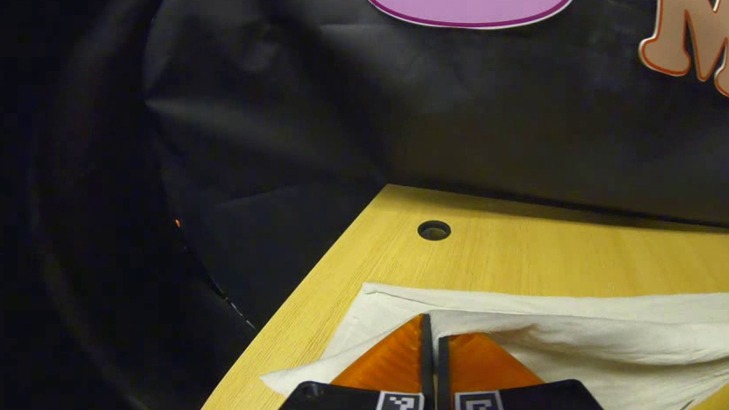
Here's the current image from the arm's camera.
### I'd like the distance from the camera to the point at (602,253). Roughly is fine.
Around 32 centimeters.

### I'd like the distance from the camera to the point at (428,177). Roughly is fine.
Around 49 centimeters.

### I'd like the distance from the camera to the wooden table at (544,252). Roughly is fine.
Around 35 centimeters.

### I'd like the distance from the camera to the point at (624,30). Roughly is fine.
Around 15 centimeters.

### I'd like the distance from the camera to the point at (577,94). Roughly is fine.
Around 25 centimeters.

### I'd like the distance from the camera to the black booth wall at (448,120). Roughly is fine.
Around 37 centimeters.

